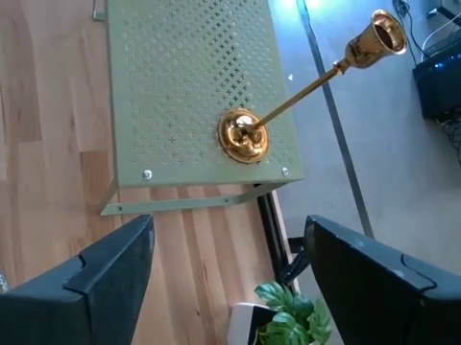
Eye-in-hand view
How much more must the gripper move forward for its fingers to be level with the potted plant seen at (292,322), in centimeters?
18.4 cm.
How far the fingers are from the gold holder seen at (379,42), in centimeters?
16.8 cm.
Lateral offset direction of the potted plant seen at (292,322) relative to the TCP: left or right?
Right.
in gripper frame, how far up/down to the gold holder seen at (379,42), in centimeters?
Up by 6.5 cm.
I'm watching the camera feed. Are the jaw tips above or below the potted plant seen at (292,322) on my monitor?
Above.
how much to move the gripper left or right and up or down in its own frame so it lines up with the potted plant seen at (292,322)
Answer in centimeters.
Right by 9.1 cm, then down by 23.7 cm.
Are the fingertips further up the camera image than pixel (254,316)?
Yes.
